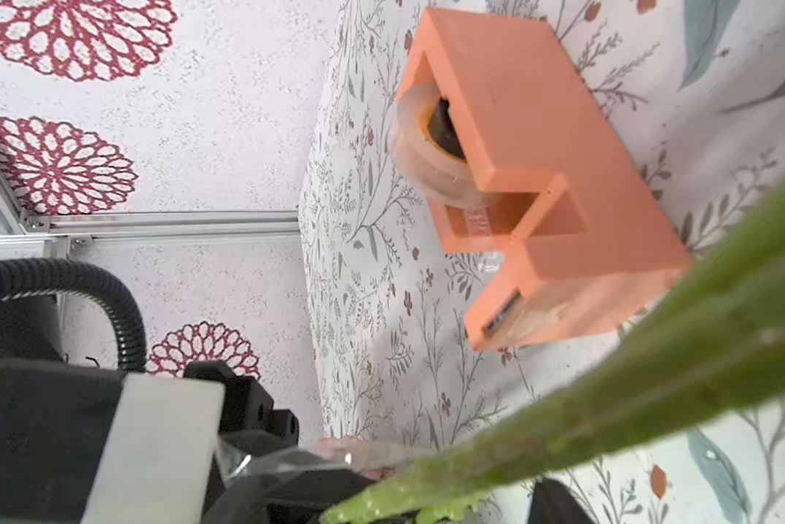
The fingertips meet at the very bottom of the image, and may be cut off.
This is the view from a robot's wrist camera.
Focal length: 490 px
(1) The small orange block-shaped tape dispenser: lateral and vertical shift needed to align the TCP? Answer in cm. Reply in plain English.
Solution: Go 4.6 cm right and 1.1 cm up.
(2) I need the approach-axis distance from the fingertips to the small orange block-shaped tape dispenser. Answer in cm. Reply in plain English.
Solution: 5.3 cm ahead.
